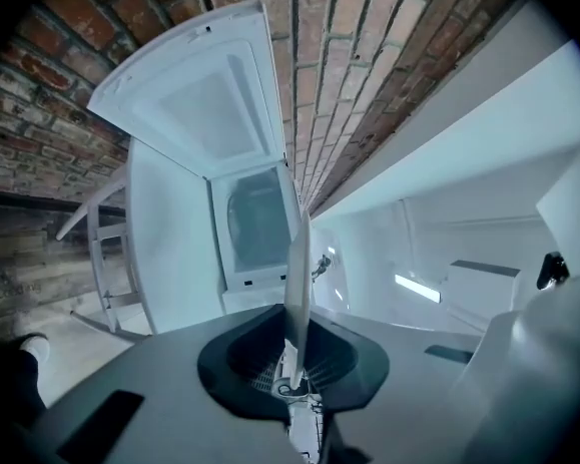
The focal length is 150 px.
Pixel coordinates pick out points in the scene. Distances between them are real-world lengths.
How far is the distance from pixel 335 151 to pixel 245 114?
0.540m

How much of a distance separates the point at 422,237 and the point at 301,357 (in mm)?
2658

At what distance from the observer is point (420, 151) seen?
385 millimetres

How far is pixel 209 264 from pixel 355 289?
377.9 cm

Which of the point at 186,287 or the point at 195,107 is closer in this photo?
the point at 195,107

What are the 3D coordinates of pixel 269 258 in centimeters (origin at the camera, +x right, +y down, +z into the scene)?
(-5.5, 7.2, 41.2)

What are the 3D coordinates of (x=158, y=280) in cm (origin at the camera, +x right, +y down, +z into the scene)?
(-21.5, 8.0, 19.6)

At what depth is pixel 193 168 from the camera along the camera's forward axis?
334 millimetres

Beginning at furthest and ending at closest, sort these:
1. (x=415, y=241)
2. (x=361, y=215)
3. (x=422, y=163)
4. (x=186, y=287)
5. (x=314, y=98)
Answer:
(x=361, y=215) > (x=415, y=241) > (x=422, y=163) > (x=314, y=98) > (x=186, y=287)

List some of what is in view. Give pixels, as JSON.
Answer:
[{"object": "plate", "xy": [297, 264]}]

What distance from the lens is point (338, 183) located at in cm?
120.1

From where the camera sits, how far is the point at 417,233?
1.952m

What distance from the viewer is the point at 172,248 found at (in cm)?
24.7

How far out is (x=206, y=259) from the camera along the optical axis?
1.164 feet

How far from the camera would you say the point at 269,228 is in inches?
16.56

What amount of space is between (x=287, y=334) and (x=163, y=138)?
0.347 meters

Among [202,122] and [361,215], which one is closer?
[202,122]

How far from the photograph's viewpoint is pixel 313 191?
53.24 inches
